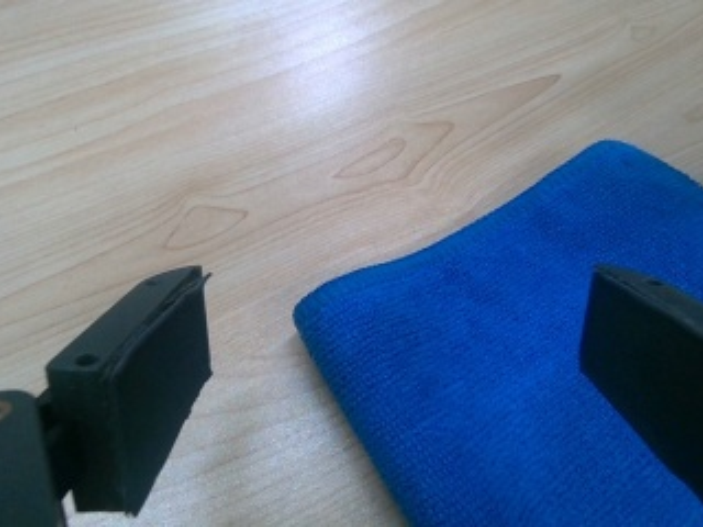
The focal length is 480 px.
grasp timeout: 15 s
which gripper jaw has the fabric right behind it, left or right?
the right one
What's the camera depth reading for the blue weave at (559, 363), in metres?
0.146 m
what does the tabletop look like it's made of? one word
wood
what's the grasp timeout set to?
The grasp timeout is set to 15 s.
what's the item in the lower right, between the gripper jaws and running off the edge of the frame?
a blue cloth
